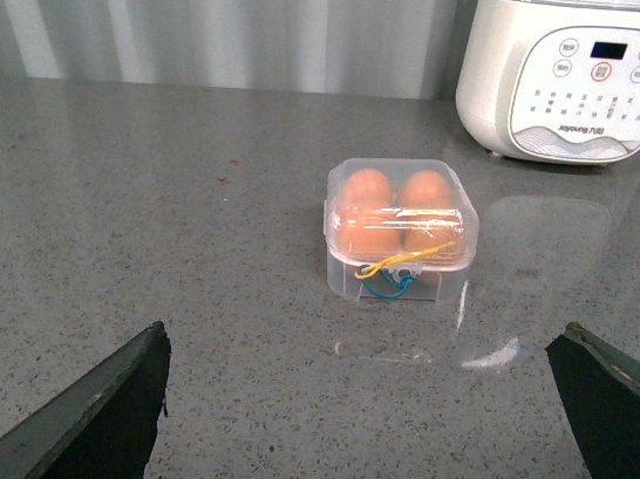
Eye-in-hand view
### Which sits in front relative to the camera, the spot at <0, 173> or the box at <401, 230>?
Closer: the box at <401, 230>

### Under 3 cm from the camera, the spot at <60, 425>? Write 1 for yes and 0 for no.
0

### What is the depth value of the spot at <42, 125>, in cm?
Its depth is about 57.8 cm.

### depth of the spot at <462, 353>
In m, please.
0.285 m, roughly.

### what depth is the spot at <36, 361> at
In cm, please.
I'd say 26.2 cm.

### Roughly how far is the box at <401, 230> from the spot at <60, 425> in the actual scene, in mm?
That's roughly 253 mm.

